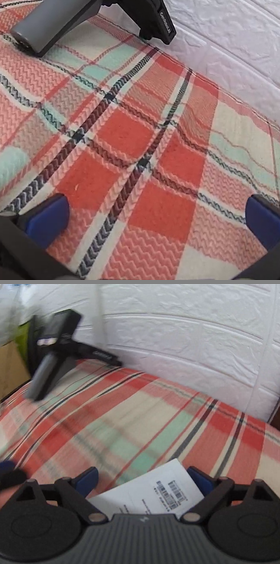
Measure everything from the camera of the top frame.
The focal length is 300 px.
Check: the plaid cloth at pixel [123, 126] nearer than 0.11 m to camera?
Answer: Nope
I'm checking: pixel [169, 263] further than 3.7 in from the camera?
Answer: Yep
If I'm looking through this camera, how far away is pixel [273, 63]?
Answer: 357 mm
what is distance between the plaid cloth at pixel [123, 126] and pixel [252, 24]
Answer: 247 mm
